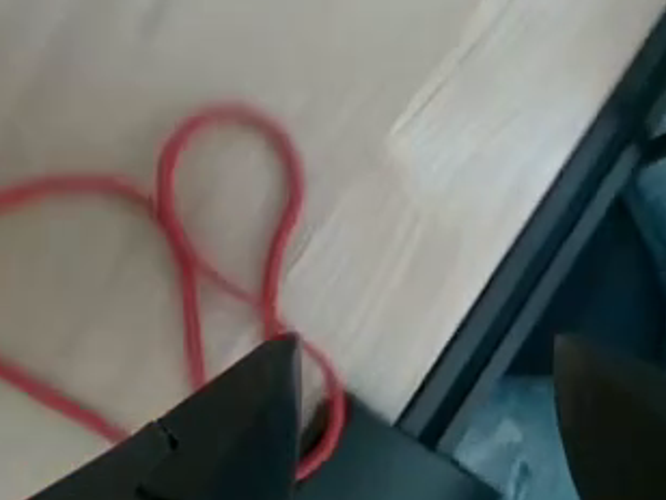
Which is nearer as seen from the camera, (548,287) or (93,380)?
(93,380)

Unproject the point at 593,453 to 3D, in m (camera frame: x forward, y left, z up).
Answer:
(0.090, -0.034, -0.027)

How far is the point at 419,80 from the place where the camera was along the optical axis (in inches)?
5.32

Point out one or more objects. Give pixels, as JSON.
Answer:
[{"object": "red rubber band", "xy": [106, 307]}]

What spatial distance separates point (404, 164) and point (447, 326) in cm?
3.8

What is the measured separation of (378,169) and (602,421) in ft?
0.214

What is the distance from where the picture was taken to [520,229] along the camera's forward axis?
15.6cm

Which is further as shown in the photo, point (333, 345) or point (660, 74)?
point (660, 74)

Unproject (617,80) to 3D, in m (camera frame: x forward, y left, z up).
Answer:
(0.161, -0.067, 0.040)

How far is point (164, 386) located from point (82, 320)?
0.063ft

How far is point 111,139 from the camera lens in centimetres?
11.0

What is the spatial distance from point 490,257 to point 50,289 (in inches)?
3.54

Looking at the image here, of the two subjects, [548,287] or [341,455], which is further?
[548,287]

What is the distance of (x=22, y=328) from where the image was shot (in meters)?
0.110

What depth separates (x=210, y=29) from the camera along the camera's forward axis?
11.4 centimetres

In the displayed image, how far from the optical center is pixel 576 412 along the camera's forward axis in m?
0.096

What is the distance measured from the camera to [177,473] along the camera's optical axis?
6.5 cm

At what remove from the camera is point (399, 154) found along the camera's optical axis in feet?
0.448
